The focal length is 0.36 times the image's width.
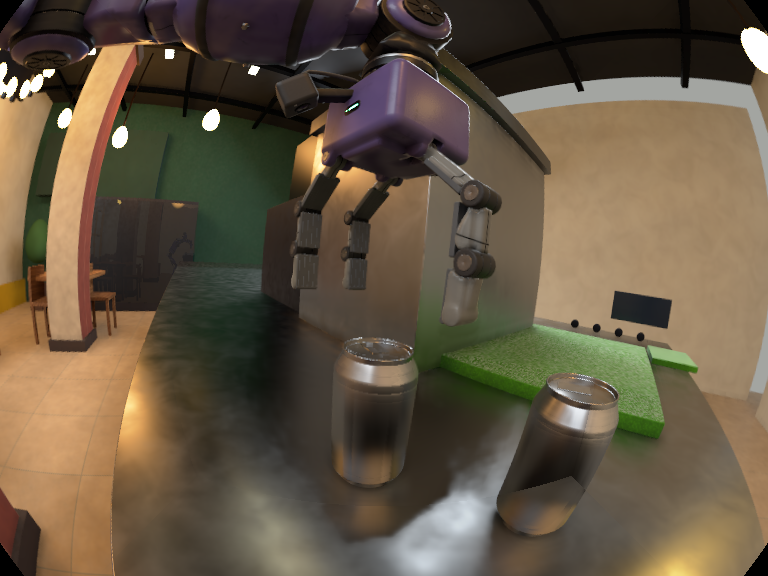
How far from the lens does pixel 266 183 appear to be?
5330 millimetres

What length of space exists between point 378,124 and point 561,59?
411.2 cm

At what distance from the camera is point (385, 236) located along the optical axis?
494mm

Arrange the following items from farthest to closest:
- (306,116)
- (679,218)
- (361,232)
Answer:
(306,116) > (679,218) > (361,232)

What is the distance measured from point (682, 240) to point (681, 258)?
236 mm

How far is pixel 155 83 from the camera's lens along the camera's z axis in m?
2.671

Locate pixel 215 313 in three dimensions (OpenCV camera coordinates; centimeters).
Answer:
(-48.3, 7.3, 69.3)

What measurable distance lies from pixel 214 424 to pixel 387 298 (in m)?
0.341

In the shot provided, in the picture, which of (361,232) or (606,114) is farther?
(606,114)

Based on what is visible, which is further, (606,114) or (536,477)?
(606,114)

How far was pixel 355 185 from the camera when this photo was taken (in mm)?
569

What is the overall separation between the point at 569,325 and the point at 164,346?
4.504 feet

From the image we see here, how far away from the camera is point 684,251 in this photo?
202.2 cm

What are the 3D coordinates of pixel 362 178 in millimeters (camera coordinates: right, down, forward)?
(-45, -229, 551)

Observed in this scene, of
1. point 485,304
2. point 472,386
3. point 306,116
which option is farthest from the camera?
point 306,116

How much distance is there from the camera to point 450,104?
6.35 inches

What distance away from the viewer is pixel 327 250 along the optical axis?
25.71 inches

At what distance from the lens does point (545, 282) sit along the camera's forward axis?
3.670 metres

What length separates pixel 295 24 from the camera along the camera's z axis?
123mm

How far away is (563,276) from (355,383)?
420.1cm

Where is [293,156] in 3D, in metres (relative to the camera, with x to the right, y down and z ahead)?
(-2.058, -2.990, 5.607)

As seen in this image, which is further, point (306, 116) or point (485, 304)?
point (306, 116)

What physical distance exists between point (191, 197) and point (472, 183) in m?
5.938
